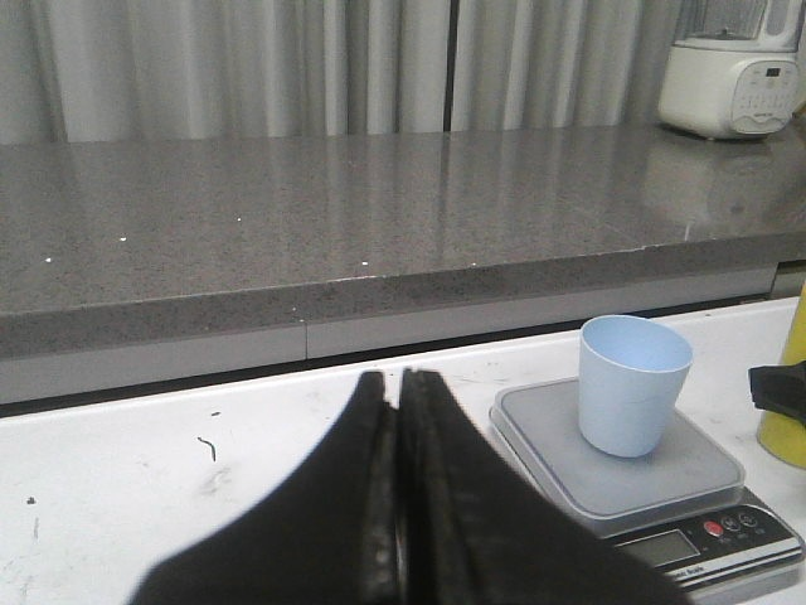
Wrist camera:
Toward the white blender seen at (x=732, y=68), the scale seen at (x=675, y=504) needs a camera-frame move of 16.0 inches to the right, 20.7 inches up and 27.6 inches forward.
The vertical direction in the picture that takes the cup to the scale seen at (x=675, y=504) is down.
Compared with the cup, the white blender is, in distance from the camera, farther.
